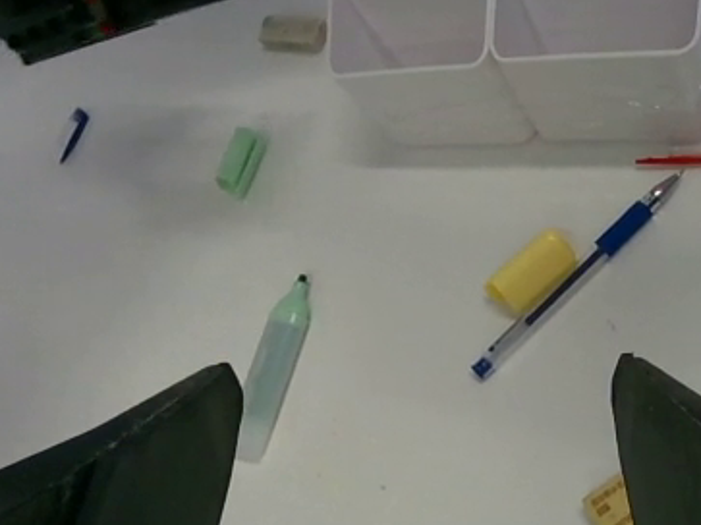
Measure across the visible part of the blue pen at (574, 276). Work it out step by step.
Physical span ≈ 13.6 cm
Edge pixels: (476, 375), (679, 172)
Apparent span = sqrt((679 - 476)^2 + (375 - 172)^2) = 287 px
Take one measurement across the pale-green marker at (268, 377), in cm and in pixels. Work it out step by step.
Physical span ≈ 10.4 cm
Edge pixels: (240, 459), (304, 277)
Apparent span = sqrt((304 - 240)^2 + (459 - 277)^2) = 193 px
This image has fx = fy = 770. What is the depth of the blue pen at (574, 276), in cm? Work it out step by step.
Depth = focal length * physical span / apparent span = 770 * 13.6 / 287 = 36.5 cm
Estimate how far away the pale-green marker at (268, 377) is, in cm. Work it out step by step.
Depth = focal length * physical span / apparent span = 770 * 10.4 / 193 = 41.5 cm
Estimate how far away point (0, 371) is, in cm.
52.4
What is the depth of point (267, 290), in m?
0.45
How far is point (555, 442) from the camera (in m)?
0.34
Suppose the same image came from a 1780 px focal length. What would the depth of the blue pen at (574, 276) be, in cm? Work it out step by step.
Depth = focal length * physical span / apparent span = 1780 * 13.6 / 287 = 84.3 cm
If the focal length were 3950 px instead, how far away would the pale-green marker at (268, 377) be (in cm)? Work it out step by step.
Depth = focal length * physical span / apparent span = 3950 * 10.4 / 193 = 212.8 cm
